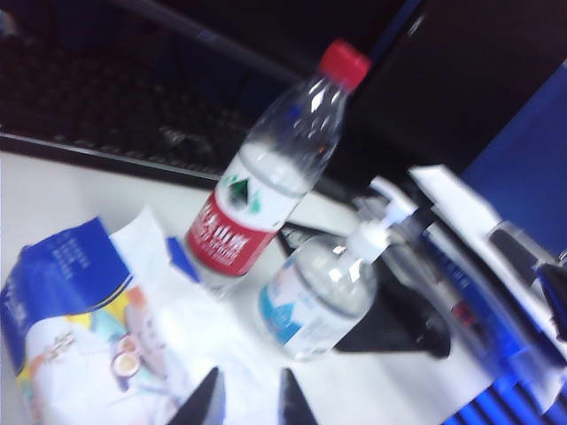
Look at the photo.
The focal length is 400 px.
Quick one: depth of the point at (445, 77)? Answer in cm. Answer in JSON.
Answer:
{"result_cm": 67.9}
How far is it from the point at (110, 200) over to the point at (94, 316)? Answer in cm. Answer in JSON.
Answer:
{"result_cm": 19.2}
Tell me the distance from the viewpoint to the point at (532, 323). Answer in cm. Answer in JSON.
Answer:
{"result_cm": 55.9}
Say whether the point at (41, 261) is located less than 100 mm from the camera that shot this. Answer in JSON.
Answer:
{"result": false}
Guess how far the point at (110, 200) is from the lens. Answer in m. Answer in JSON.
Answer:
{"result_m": 0.370}
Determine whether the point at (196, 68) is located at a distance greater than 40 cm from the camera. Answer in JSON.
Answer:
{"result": true}
